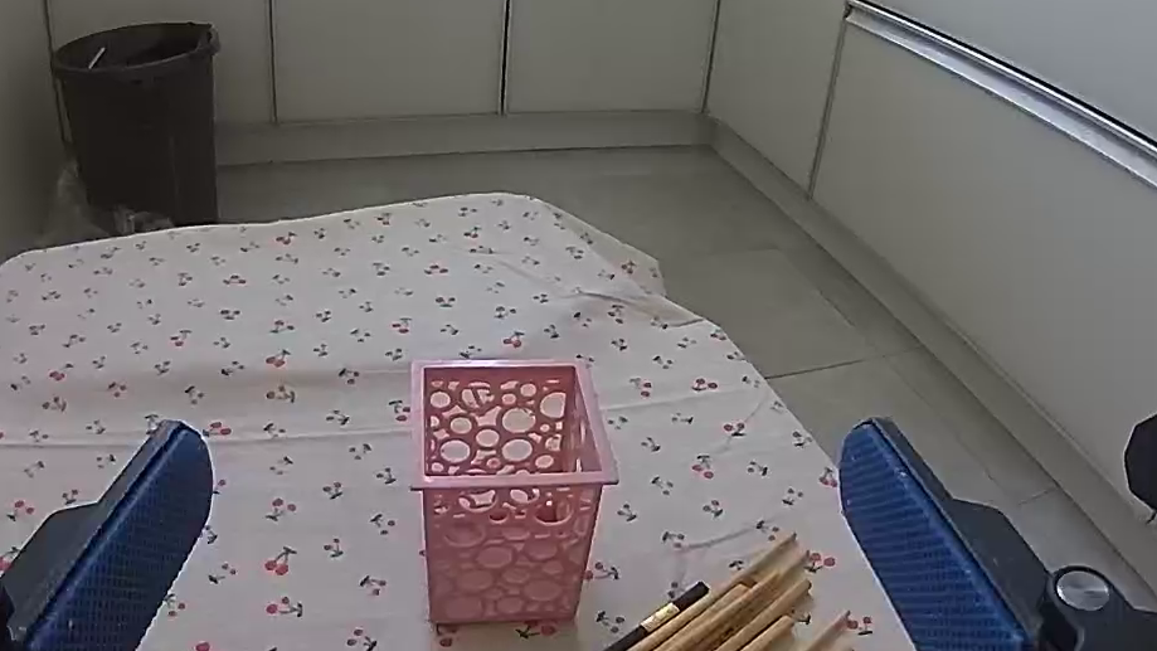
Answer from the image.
The pink lattice holder measures 68 mm across.
Looking through the camera, the pink lattice holder is about 349 mm away.
Looking through the camera, the dark waste bin is about 928 mm away.
